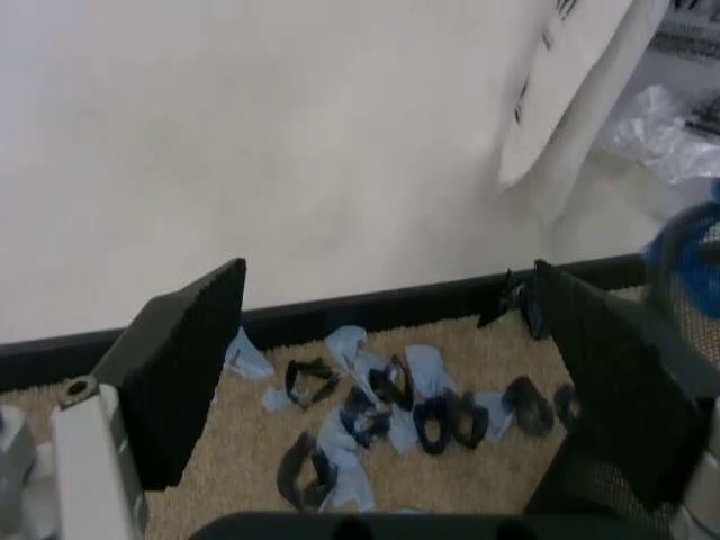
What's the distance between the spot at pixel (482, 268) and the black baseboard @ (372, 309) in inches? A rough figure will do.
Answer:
It comes to 6 inches.
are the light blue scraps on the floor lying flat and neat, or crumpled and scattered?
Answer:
crumpled and scattered
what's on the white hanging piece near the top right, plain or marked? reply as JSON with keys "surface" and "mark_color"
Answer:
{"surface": "marked", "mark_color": "black"}
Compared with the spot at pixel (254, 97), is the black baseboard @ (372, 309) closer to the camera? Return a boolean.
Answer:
false
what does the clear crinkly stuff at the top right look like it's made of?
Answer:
thin clear plastic
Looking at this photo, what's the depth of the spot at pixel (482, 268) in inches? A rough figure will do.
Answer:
Maybe 19 inches.
